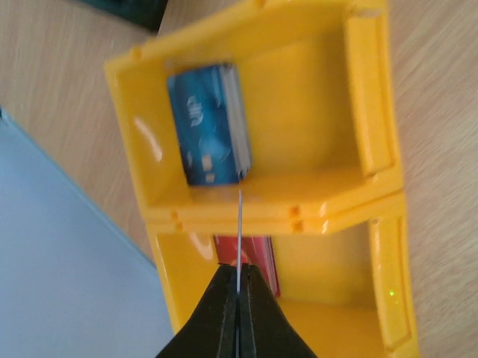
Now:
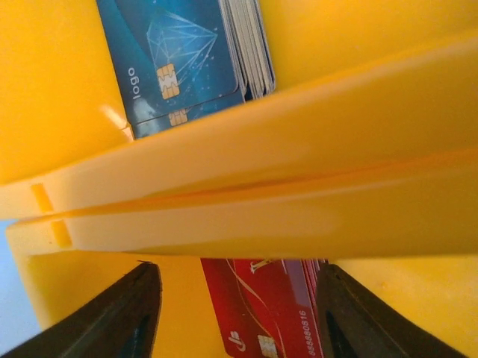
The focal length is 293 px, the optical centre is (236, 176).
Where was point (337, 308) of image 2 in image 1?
on the gripper
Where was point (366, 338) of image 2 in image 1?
on the gripper
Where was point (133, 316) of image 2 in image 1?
on the gripper
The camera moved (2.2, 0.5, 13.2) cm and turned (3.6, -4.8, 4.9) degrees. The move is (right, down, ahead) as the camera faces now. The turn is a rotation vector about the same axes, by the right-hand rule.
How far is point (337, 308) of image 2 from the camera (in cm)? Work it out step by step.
Match in image 1: it moves with the camera, so can't triangulate
Depth by eye: about 8.7 cm
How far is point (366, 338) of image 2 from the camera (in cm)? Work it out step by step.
Match in image 1: it moves with the camera, so can't triangulate
Depth by eye: about 7.2 cm
